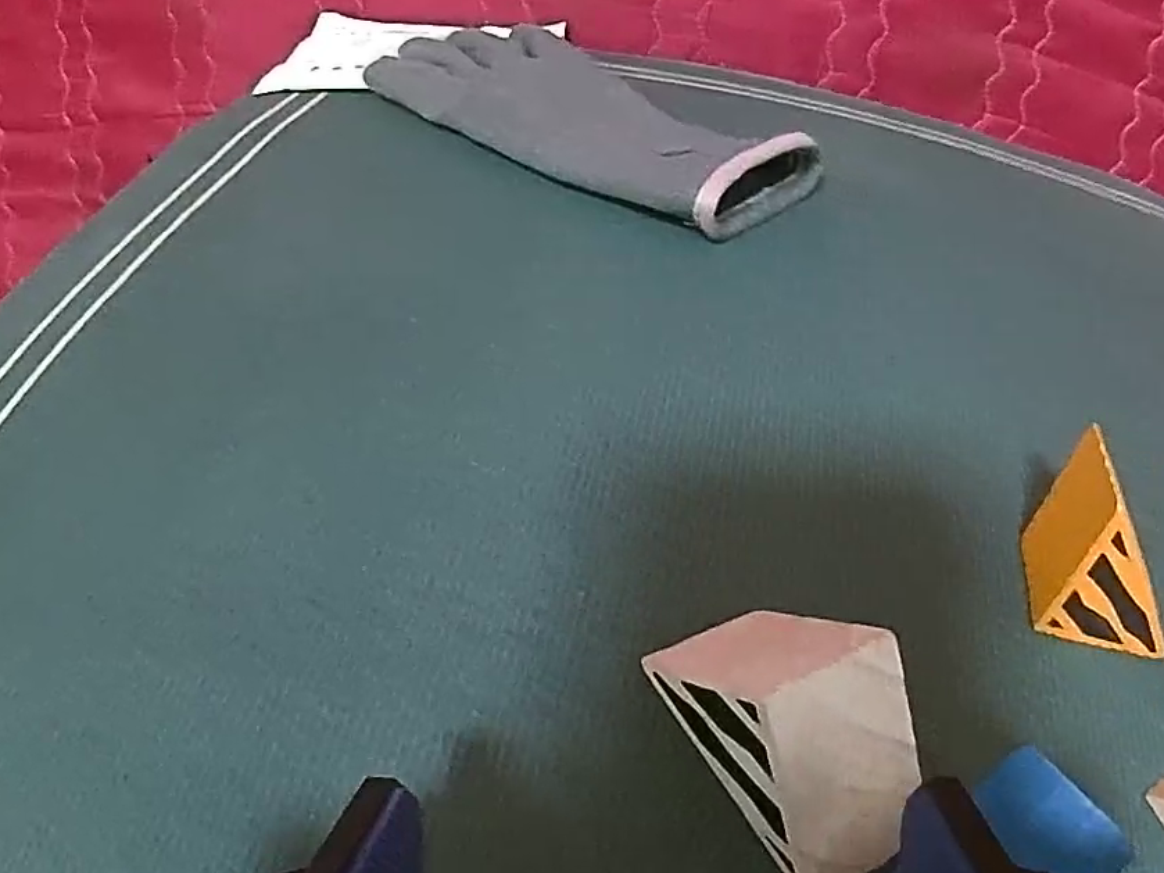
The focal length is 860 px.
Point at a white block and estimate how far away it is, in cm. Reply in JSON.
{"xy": [797, 705], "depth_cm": 13.2}
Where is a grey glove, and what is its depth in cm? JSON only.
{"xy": [526, 92], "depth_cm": 30.7}
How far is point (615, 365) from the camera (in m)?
0.226
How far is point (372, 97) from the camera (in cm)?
33.7
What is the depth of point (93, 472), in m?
0.173
